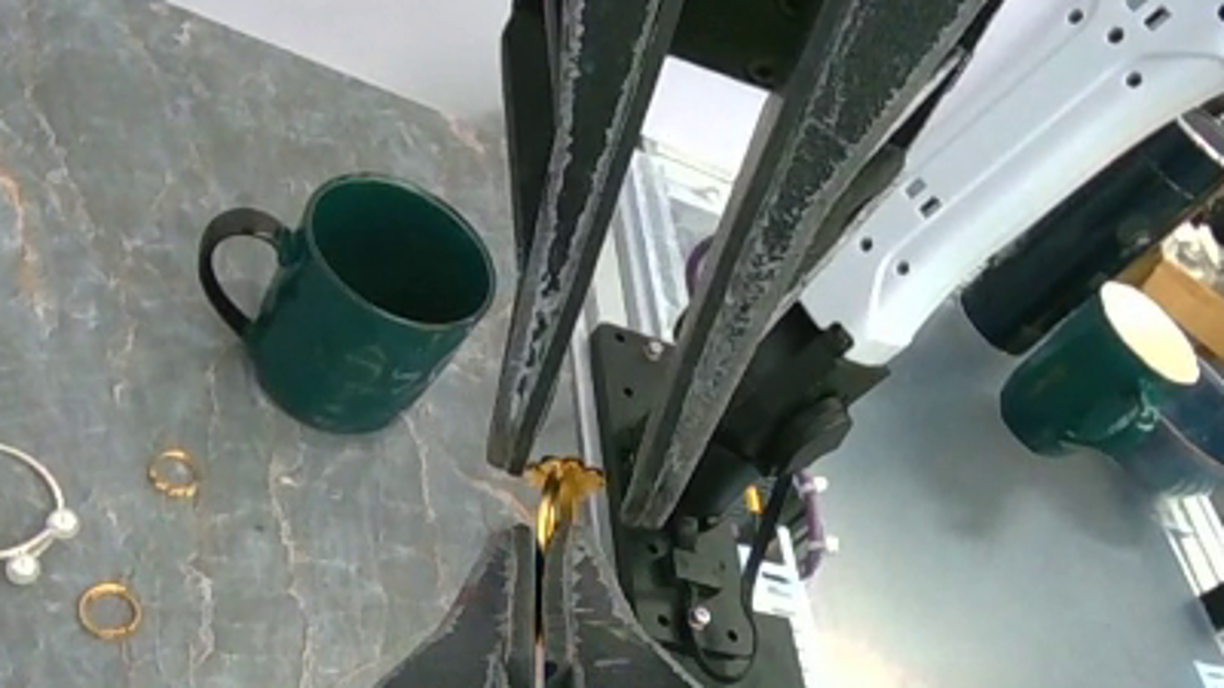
> To pick up the dark green mug seen at (408, 255), how wide is it across? Measure in m. Roughly is fine.
0.1 meters.
> Is the dark green mug seen at (408, 255) or the box seen at (1213, 322) the nearer one?
A. the box B. the dark green mug
B
> Kindly provide the distance between the dark green mug seen at (408, 255) and the box seen at (1213, 322).
A. 1.7 meters B. 3.1 meters
B
